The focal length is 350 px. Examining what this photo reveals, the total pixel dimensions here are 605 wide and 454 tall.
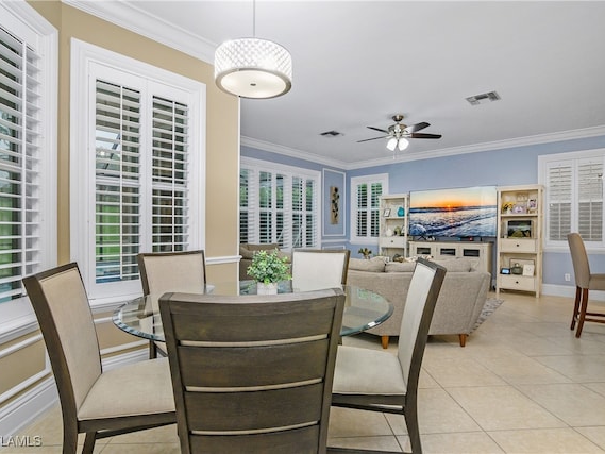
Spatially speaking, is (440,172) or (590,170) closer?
(590,170)

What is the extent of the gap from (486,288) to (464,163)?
3.95 meters

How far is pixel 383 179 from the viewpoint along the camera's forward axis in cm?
770

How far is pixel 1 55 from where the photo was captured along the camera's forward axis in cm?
194

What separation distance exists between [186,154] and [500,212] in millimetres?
5413

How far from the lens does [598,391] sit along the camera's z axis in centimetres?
237

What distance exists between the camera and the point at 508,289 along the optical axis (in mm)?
5978

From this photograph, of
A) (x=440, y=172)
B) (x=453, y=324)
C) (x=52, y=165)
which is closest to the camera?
(x=52, y=165)

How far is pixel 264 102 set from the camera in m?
4.24

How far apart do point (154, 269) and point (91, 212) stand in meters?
0.64

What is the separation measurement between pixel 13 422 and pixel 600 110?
6.53m

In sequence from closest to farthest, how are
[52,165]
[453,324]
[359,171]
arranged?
[52,165] < [453,324] < [359,171]

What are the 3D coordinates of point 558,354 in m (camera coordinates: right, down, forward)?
(2.29, 1.14, 3.06)

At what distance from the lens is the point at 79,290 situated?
1.51 m

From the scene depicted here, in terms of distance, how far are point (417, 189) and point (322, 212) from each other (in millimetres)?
2052

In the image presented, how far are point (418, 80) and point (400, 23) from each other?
1.07 m

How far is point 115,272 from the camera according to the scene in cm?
258

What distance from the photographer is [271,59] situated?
1.87m

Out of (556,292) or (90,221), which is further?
(556,292)

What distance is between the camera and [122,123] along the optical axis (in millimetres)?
2560

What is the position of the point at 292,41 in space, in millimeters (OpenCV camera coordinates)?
(-79, -1545, 2894)

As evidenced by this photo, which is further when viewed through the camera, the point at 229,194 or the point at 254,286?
the point at 229,194

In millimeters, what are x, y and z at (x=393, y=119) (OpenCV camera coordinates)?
(1282, -1503, 4826)
